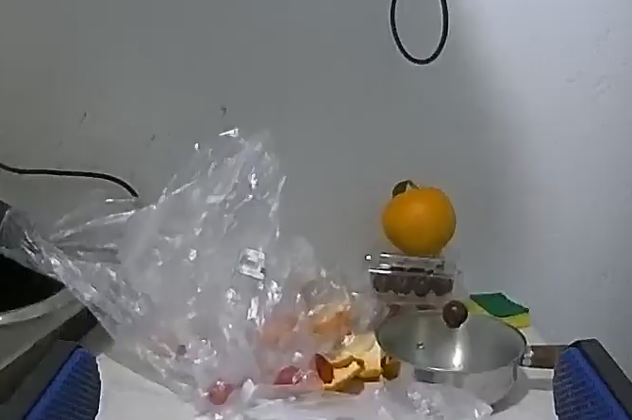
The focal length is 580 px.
Q1. Can you tell me if the big orange at (417, 218) is too wide for a gripper that opens to 2 inches? Return a boolean.
A1. True

Q2. To get to the big orange at (417, 218), what vertical direction in the photo does the steel lidded pot at (453, 353) need to move in?
A2. Up

